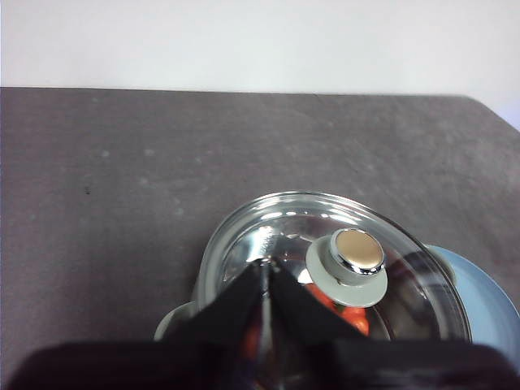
The sideways correction needed to align the end effector with the lid at x=326, y=244 is 5.0 centimeters right.
